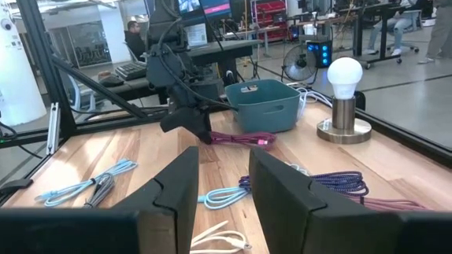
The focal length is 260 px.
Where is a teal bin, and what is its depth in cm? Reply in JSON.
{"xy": [272, 111], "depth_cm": 54.1}
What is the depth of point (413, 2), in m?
3.679
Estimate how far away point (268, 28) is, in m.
4.396
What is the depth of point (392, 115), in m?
2.526
